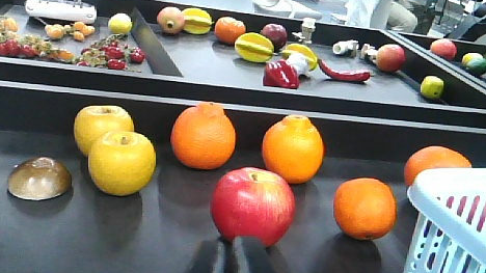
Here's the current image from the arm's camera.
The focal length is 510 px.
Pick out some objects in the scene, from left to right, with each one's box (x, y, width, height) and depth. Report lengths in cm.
yellow apple: [74, 105, 60, 51], 69.3 cm
yellow apple: [88, 131, 68, 65], 61.9 cm
yellow apple: [108, 13, 25, 21], 133.7 cm
red apple: [157, 6, 28, 28], 143.2 cm
orange fruit: [170, 102, 66, 68], 71.7 cm
red apple: [211, 167, 84, 79], 55.6 cm
orange fruit: [214, 17, 32, 28], 145.0 cm
red apple: [260, 24, 28, 27], 146.7 cm
orange fruit: [262, 115, 63, 69], 72.9 cm
red chili pepper: [263, 59, 37, 30], 110.1 cm
red chili pepper: [318, 59, 54, 23], 131.7 cm
orange fruit: [333, 178, 64, 62], 61.5 cm
red apple: [376, 44, 30, 29], 144.2 cm
orange fruit: [404, 145, 67, 42], 74.5 cm
red apple: [430, 38, 27, 22], 163.4 cm

